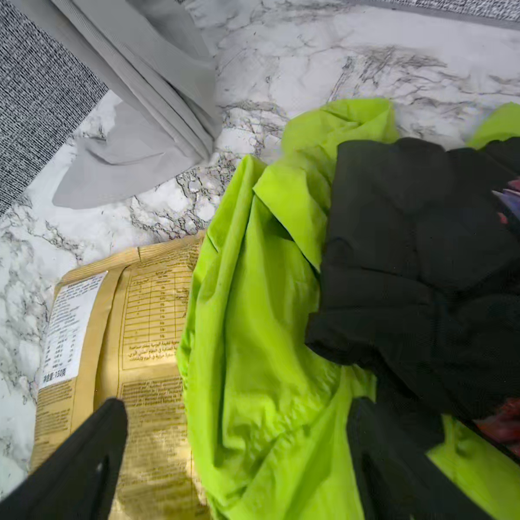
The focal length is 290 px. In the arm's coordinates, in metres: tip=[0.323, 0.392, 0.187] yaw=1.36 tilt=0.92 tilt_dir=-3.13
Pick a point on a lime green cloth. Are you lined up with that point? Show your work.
Lime green cloth: at (268, 398)
Going straight down, the gripper lands at: (274, 403)
Offset right in the image ≈ -0.004 m
Offset up in the image ≈ 0.002 m
Image right, in the arm's axes = (cos(yaw), sin(yaw)) = (cos(1.36), sin(1.36)) = (0.209, 0.978)
Image up, in the arm's axes = (-sin(yaw), cos(yaw)) = (-0.978, 0.209)
Move = offset right × image right + offset up × image up = -0.004 × (0.209, 0.978) + 0.002 × (-0.978, 0.209) = (-0.003, -0.003) m
New position = tip + move = (0.323, 0.392) + (-0.003, -0.003) = (0.320, 0.389) m
Length of the move = √((-0.003)² + (-0.003)²) = 0.004 m
Lined up (within 0.02 m)? 0.004 < 0.02, so yes
